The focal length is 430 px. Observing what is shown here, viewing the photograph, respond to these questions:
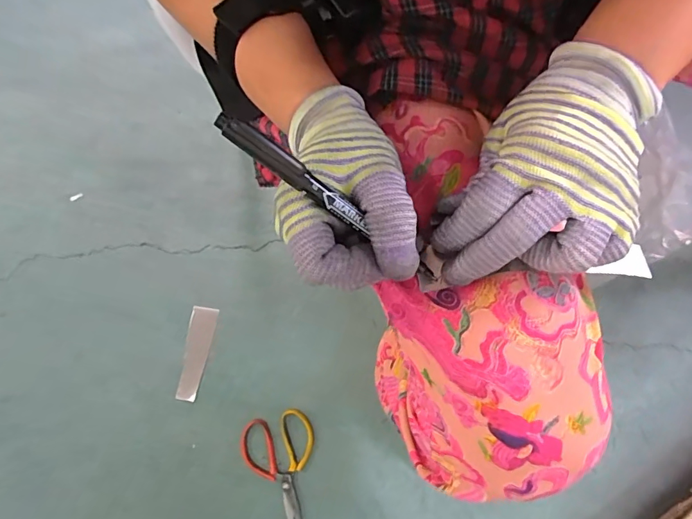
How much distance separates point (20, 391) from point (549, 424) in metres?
0.784

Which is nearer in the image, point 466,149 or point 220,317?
point 466,149

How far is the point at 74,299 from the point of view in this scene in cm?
75.0

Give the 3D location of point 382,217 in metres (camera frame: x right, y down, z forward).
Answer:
(0.019, -0.020, 0.214)

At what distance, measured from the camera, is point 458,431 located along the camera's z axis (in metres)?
0.230

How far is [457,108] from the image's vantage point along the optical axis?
281 mm

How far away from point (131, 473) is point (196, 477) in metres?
0.092

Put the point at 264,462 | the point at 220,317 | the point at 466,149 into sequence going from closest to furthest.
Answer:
the point at 466,149
the point at 264,462
the point at 220,317

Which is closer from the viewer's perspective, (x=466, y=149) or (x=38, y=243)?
(x=466, y=149)

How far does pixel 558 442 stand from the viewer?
0.203 meters

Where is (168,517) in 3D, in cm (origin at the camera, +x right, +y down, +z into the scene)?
(-25.0, 37.0, 61.7)

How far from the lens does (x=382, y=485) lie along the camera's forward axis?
24.20 inches

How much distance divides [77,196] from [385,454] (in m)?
0.667

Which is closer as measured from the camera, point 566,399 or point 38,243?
point 566,399

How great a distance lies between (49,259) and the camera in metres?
0.774

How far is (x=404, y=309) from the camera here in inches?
10.28

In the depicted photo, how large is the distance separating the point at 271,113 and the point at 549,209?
187 millimetres

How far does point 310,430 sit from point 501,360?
495mm

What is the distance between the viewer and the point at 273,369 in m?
0.675

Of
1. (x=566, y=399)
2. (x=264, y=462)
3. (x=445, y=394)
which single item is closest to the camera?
(x=566, y=399)

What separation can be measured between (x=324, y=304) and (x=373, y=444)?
228 millimetres

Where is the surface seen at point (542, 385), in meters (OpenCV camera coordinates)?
(0.101, 0.065, 0.209)

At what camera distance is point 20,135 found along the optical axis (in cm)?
83.0
